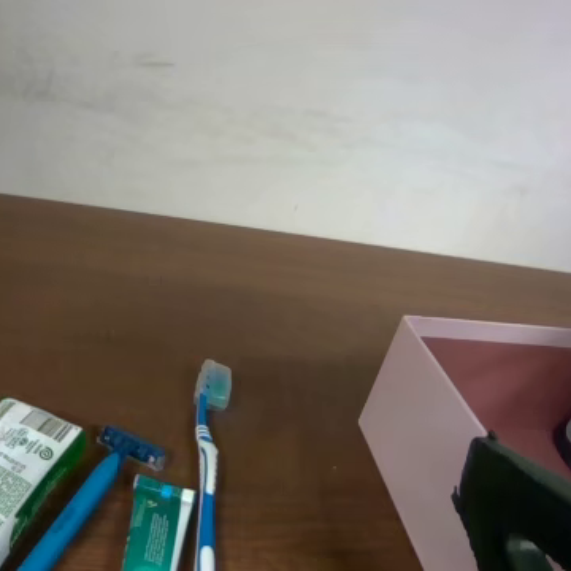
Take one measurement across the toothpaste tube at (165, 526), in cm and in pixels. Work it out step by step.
True size ≈ 2.7 cm
Endpoints: (132, 522), (185, 529)
Apparent size = √((185 − 132)² + (529 − 522)²) = 53 px
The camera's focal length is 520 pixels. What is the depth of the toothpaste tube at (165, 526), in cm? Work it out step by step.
Distance from the camera = focal length × true size ÷ apparent size = 520 × 2.7 ÷ 53 = 26.5 cm
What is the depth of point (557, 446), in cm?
36.5
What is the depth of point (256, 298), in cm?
49.2
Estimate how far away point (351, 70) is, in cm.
54.8
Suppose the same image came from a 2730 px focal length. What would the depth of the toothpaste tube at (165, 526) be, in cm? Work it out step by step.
Distance from the camera = focal length × true size ÷ apparent size = 2730 × 2.7 ÷ 53 = 139.1 cm
